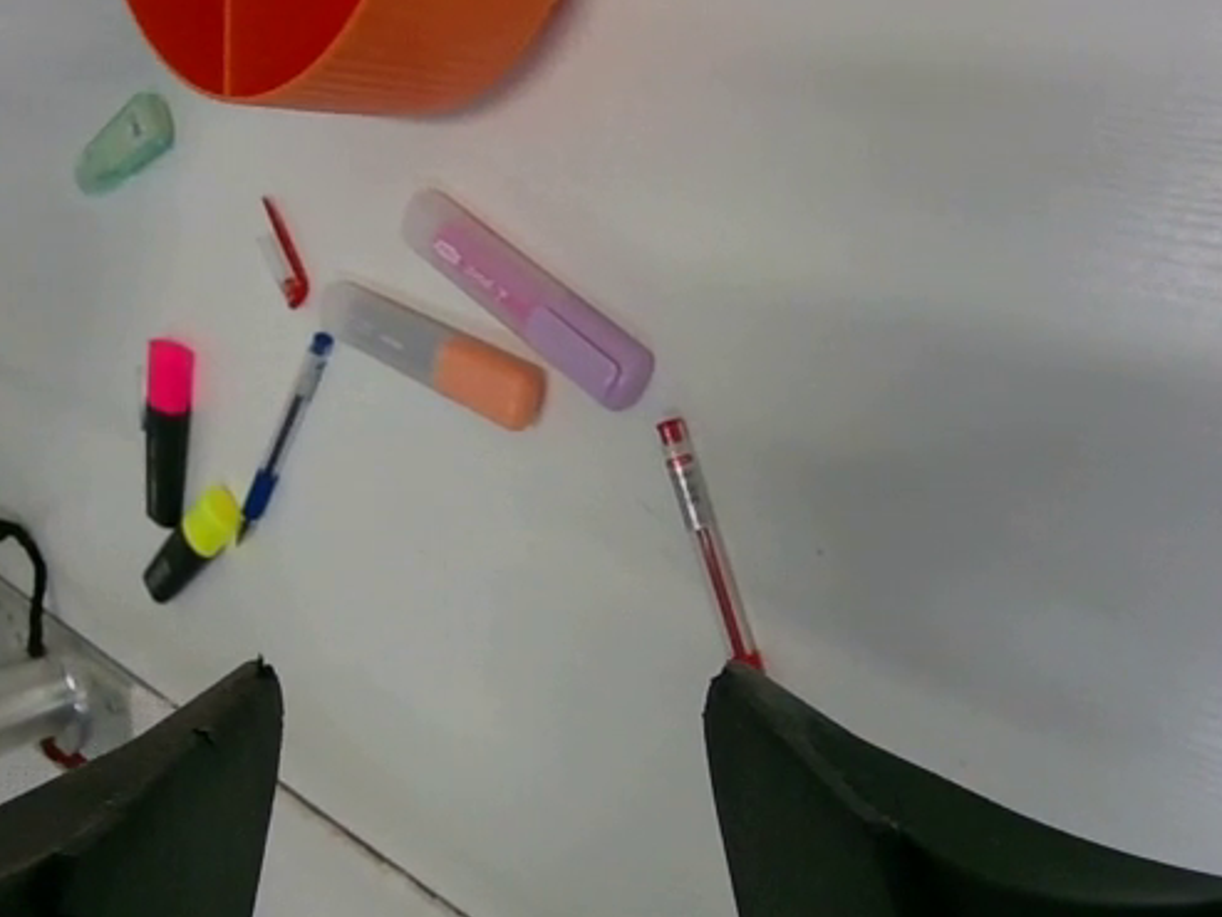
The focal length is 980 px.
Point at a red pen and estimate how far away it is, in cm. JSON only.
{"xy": [682, 467], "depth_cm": 32.9}
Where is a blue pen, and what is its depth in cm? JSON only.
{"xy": [320, 350], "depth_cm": 43.4}
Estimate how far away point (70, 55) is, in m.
0.511
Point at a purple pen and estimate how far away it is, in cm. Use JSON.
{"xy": [524, 296], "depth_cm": 34.5}
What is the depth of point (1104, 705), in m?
0.267
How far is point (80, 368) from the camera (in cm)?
58.1
